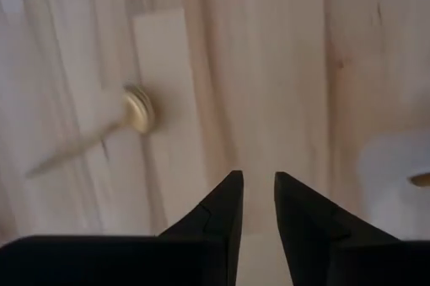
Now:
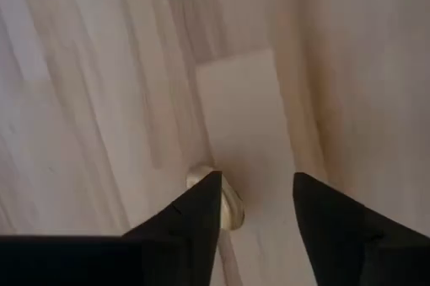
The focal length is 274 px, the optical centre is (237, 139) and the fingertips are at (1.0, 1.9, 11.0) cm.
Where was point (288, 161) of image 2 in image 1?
[190, 88]
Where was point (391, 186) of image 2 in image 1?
[252, 112]
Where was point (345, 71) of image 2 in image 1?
[226, 28]
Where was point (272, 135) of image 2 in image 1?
[180, 68]
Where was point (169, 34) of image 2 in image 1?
out of view
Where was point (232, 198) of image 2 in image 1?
[150, 109]
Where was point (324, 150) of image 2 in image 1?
[212, 81]
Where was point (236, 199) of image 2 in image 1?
[153, 113]
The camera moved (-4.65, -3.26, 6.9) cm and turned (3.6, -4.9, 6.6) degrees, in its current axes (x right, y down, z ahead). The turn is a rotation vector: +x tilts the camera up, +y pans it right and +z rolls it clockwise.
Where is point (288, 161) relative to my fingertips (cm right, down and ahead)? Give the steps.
Same point in image 1: (190, 88)
Lens distortion: small
With the camera's turn undone = (190, 88) rotated by (-3.6, 4.9, -6.6) degrees = (210, 110)
Disparity in x = 210 - 288 = -78 px
Pixels from centre = 210 - 237 = -27 px
Depth = (focal length * move right - pixels from centre * move ahead) / disparity = (274 * (-4.65) - (-27) * 6.9) / (-78) = (-1274.1 - (-186.3)) / (-78) = -1087.8 / (-78) = 13.9 cm
Right of the camera = (x - centre x) * depth / focal length = (288 - 237) * 13.9 / 274 = 2.6 cm
Down from the camera = (y - centre y) * depth / focal length = (161 - 139) * 13.9 / 274 = 1.1 cm
Offset = (right, down, depth) - fingertips = (2.6, 1.1, 13.9) - (1.0, 1.9, 11.0) = (1.6, -0.8, 2.9) cm
Between the fingers? no
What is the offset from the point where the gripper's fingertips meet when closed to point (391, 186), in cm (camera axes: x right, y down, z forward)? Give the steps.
Same point in image 1: (252, 112)
Lens distortion: small
With the camera's turn undone = (252, 112) rotated by (-3.6, 4.9, -6.6) degrees = (273, 126)
Disparity in x = 273 - 391 = -118 px
Pixels from centre = 273 - 237 = 36 px
Depth = (focal length * move right - pixels from centre * move ahead) / disparity = (274 * (-4.65) - 36 * 6.9) / (-118) = (-1274.1 - 248.4) / (-118) = -1522.5 / (-118) = 12.9 cm
Right of the camera = (x - centre x) * depth / focal length = (391 - 237) * 12.9 / 274 = 7.3 cm
Down from the camera = (y - centre y) * depth / focal length = (186 - 139) * 12.9 / 274 = 2.2 cm
Offset = (right, down, depth) - fingertips = (7.3, 2.2, 12.9) - (1.0, 1.9, 11.0) = (6.3, 0.3, 1.9) cm
Between the fingers? no
